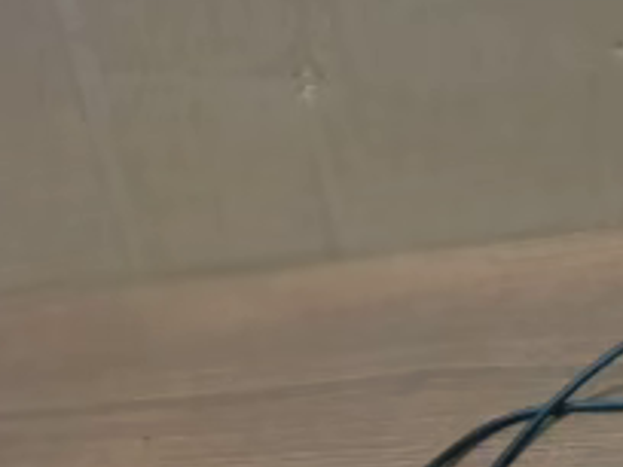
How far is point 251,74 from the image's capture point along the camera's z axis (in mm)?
635

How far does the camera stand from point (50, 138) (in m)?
0.69

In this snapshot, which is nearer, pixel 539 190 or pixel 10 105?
pixel 539 190

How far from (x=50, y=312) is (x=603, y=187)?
1.215ft

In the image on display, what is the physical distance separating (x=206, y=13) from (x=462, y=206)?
197mm

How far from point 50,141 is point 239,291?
0.529 feet

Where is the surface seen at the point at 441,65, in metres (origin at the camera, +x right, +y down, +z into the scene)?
(0.080, -0.102, 0.601)

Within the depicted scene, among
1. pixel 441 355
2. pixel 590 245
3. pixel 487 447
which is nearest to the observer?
pixel 487 447

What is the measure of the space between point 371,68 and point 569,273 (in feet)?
0.57

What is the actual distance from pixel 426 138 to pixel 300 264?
122 mm

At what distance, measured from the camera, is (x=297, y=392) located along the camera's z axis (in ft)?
1.69

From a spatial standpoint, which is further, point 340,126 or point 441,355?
point 340,126

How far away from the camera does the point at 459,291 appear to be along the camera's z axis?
578 millimetres

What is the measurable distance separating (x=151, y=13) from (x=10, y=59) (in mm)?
102

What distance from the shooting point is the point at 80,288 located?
0.72 m

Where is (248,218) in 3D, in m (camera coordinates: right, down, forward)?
(-0.038, -0.010, 0.671)

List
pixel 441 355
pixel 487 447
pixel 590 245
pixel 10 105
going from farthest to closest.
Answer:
pixel 10 105
pixel 590 245
pixel 441 355
pixel 487 447

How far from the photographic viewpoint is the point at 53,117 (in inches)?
26.76

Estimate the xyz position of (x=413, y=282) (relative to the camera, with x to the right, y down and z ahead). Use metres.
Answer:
(0.064, 0.030, 0.606)

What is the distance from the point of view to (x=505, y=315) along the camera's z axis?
537mm

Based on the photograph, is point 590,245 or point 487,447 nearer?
point 487,447

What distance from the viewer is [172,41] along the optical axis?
63.9 centimetres

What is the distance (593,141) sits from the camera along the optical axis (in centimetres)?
59.4
